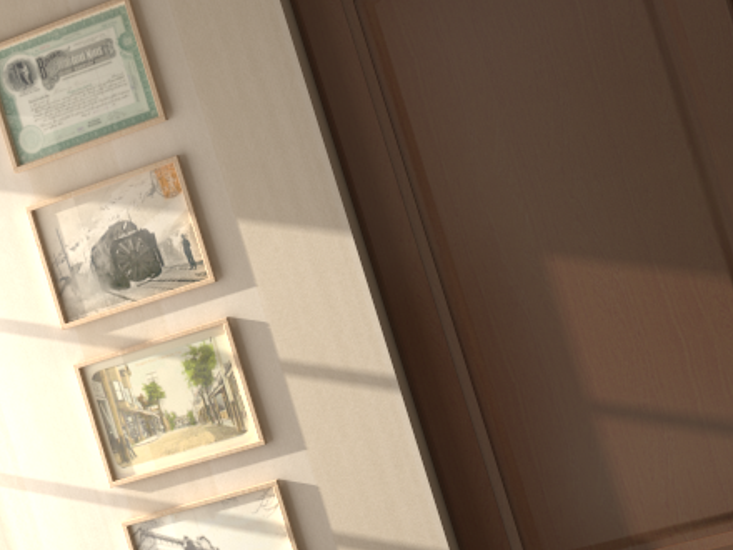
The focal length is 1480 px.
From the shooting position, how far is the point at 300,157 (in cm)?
218

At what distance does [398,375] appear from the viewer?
2.18m

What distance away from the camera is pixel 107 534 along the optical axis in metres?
2.31

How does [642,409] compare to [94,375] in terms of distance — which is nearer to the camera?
[642,409]

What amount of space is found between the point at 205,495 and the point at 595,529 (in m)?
0.59

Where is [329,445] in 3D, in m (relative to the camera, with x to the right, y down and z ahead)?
(-0.06, 0.25, 2.21)

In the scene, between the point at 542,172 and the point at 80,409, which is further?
the point at 80,409

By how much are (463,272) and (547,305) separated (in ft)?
0.43

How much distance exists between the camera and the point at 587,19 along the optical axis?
6.85 ft

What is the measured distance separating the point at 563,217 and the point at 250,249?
1.54 ft

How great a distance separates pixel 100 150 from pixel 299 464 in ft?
1.85

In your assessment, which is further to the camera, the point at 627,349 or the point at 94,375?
the point at 94,375

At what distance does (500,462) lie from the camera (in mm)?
2183

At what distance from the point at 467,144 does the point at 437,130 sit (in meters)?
0.05

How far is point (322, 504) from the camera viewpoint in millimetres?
2217

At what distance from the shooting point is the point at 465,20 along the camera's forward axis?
214 cm

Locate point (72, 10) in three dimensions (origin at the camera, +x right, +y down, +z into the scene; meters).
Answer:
(-0.45, -0.40, 2.25)

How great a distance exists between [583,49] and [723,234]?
327mm

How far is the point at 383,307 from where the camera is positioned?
2214 millimetres

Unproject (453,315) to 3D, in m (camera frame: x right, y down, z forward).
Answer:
(0.13, 0.06, 2.18)

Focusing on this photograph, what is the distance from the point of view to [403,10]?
85.0 inches
